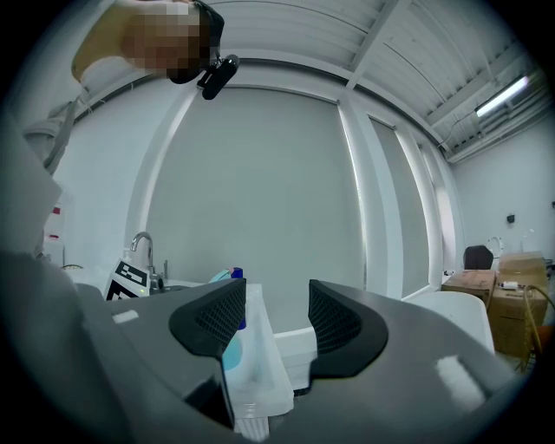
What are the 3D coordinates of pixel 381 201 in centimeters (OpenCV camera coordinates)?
(69.0, -12.4, 73.9)

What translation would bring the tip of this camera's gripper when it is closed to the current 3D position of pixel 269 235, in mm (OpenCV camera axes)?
(-48, 36, 650)

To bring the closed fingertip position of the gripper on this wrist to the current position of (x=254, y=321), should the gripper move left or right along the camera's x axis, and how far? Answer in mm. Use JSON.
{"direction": "left", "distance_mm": 68}

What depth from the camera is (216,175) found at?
77.0 cm

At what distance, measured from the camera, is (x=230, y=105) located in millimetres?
905

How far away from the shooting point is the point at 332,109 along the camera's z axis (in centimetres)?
111.0

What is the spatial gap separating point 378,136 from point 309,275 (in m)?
1.65

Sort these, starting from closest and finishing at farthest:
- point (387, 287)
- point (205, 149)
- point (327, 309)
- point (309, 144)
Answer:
point (327, 309) → point (387, 287) → point (205, 149) → point (309, 144)

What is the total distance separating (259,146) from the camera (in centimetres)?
86.0

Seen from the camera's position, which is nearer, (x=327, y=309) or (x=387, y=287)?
(x=327, y=309)

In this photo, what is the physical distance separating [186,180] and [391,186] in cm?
144.5

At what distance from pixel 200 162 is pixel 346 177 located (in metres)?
1.08

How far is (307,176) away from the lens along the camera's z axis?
2.874 feet

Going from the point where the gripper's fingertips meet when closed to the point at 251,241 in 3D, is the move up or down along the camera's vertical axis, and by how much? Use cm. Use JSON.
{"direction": "down", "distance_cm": 6.9}

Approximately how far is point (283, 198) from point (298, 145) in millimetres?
467

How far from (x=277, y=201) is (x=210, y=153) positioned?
588 mm

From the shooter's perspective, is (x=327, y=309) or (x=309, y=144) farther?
(x=309, y=144)

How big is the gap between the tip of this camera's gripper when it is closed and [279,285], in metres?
0.68

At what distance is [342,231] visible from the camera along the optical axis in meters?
0.85

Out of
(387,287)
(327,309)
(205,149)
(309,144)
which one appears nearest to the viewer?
(327,309)

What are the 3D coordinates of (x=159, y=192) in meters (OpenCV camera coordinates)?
(-0.787, -0.181, 0.683)

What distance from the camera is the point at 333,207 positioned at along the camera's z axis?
0.87 meters

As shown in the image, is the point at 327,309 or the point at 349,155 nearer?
the point at 327,309

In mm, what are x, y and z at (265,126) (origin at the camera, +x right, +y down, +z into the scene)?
(-103, -749, 908)

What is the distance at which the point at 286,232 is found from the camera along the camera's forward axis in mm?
777

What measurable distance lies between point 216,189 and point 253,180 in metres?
0.24

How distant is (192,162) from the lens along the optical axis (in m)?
0.76
